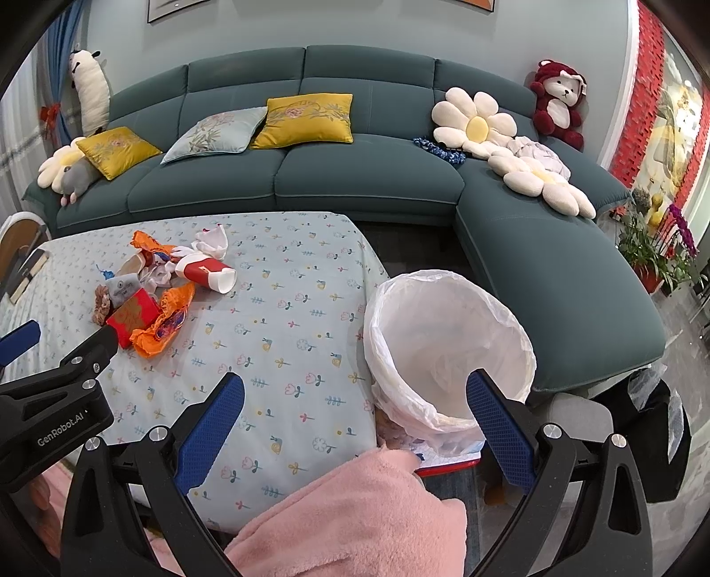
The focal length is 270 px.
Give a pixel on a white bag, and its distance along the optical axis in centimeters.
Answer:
[448, 346], 50.3 centimeters

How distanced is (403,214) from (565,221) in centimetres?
60.7

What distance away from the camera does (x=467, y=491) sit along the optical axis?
1.862ft

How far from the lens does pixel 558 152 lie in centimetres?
110.1

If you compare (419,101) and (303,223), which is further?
(419,101)

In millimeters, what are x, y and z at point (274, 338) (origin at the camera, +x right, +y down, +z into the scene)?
(-111, 55, 361)

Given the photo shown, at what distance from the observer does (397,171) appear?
90.1 cm

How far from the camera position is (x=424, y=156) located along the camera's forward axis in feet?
3.21

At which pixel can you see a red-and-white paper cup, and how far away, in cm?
(209,272), 38.5 cm

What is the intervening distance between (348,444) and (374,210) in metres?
0.85

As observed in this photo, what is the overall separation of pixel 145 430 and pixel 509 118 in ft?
5.99

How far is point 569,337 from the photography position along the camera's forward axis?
0.47 m

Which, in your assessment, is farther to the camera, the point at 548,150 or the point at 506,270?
the point at 548,150

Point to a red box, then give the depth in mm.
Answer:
[132, 314], 319 mm

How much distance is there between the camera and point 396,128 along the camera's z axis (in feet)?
3.86

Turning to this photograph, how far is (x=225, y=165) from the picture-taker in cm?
86.6

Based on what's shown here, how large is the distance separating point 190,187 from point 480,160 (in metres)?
1.23

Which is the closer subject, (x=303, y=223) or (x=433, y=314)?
(x=433, y=314)

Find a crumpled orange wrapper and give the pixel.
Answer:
[165,322]

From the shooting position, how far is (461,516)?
186mm

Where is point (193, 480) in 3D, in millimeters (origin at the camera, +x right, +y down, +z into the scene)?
(-51, 57, 61)
